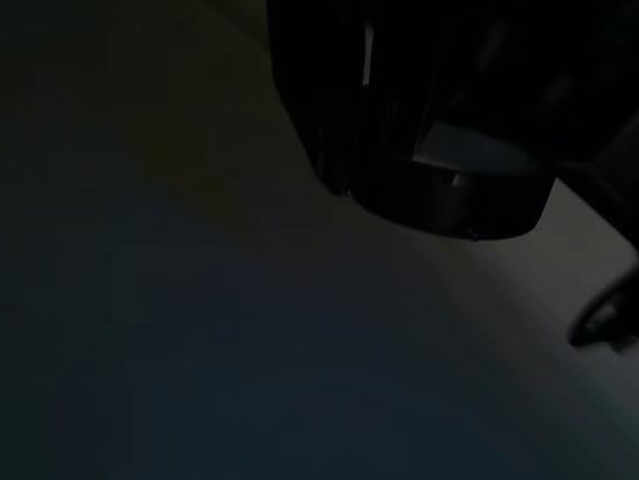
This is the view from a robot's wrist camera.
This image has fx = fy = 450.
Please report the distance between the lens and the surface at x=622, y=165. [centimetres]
about 10.6 cm
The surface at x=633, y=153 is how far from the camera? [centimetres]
about 10.6 cm
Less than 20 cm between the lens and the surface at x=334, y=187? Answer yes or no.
yes
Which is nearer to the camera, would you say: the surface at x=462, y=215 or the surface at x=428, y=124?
the surface at x=428, y=124
